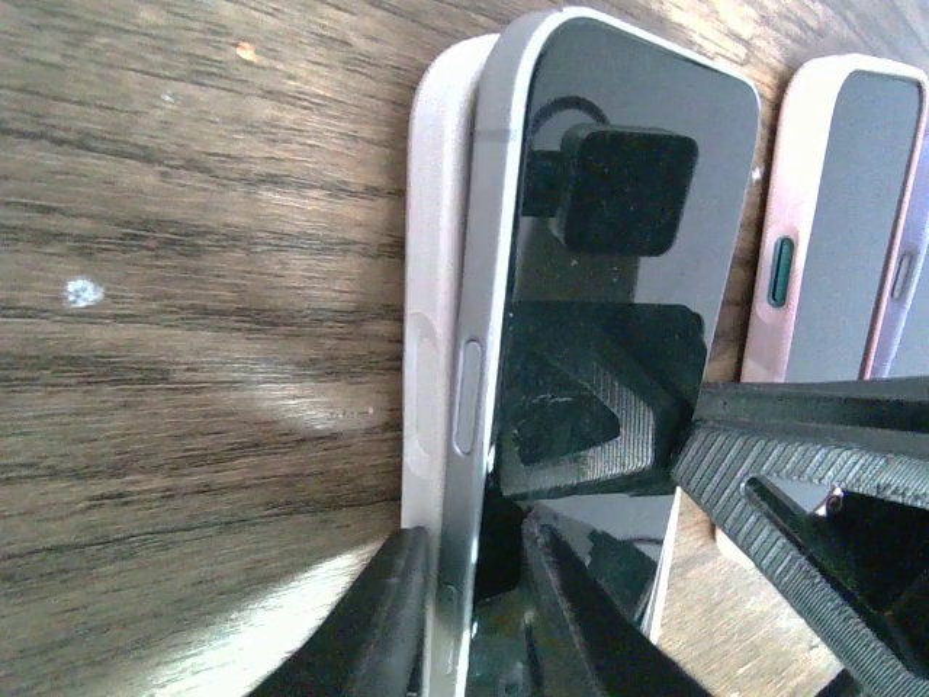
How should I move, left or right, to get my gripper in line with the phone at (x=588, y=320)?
Right, judging by the image.
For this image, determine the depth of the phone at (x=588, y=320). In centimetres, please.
That's 9 cm.
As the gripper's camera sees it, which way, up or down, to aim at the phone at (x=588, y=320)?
That's a move up.
